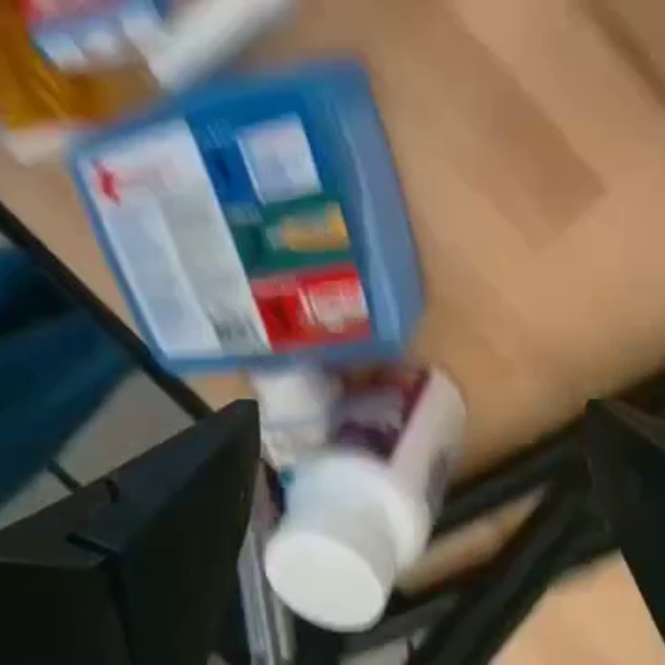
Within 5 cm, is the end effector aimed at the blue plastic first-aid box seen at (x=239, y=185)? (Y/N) N
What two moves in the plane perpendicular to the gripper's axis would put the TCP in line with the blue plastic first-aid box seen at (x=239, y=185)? Move 7.4 cm left and 2.3 cm up.
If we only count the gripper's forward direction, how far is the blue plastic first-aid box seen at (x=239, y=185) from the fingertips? That'd be 17.6 cm.
